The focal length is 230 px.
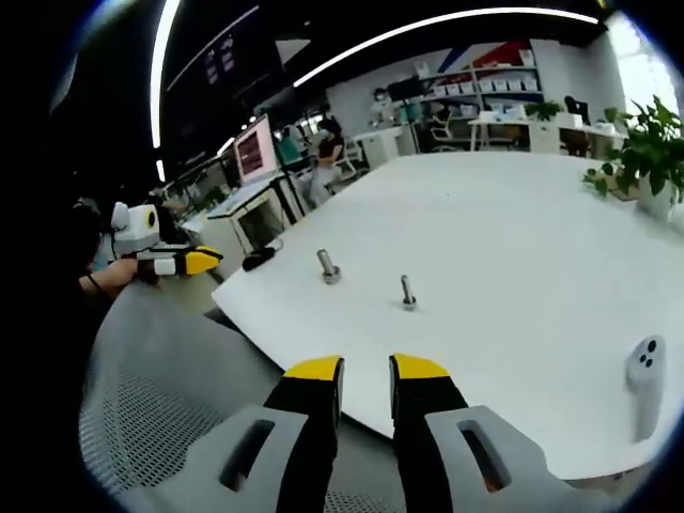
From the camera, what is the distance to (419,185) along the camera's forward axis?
74.1 centimetres

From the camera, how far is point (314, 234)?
26.07 inches

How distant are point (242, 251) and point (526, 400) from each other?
2.294 meters

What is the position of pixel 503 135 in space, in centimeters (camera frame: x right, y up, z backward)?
(292.2, 239.9, -335.1)

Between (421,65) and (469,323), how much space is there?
6.137m

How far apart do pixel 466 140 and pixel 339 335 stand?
5130 millimetres

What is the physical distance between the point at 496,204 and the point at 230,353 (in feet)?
2.131

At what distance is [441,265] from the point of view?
1.242 feet

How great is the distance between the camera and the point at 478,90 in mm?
3532

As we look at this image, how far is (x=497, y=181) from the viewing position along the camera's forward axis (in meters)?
0.601

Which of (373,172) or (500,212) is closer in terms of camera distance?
(500,212)

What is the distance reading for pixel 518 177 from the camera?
0.582 meters

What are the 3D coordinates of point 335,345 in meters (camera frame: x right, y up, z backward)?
(-0.033, -0.132, -0.310)

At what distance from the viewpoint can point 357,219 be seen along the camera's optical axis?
0.656 meters

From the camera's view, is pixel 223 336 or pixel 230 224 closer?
pixel 223 336

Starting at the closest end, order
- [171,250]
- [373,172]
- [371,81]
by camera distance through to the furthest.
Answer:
[171,250] → [373,172] → [371,81]

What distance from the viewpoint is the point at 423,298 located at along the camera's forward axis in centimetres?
33.1

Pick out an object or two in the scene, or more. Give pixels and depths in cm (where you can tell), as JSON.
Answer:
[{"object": "thick stud", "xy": [327, 265], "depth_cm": 42.0}, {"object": "thin stud", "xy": [406, 293], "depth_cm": 31.0}, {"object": "white controller", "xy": [644, 366]}, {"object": "grey mesh chair", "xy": [160, 417]}]
